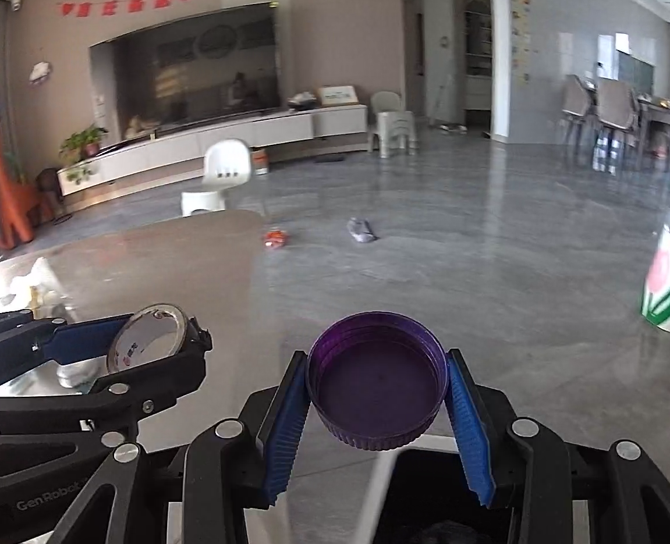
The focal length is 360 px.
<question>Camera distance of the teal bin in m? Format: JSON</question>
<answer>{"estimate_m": null}</answer>
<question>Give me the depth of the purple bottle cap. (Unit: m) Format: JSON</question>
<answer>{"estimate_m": 0.12}</answer>
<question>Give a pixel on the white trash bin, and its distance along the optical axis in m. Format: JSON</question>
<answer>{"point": [373, 521], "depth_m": 0.28}</answer>
